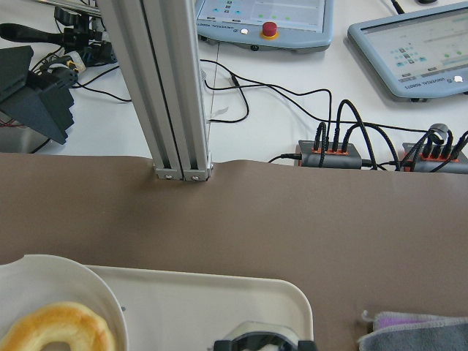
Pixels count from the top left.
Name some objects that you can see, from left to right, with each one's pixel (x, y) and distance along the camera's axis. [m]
1. white bowl: [30, 283], 0.341 m
2. bagel: [74, 324], 0.308 m
3. white tray: [164, 310], 0.345 m
4. gray towel: [393, 331], 0.327 m

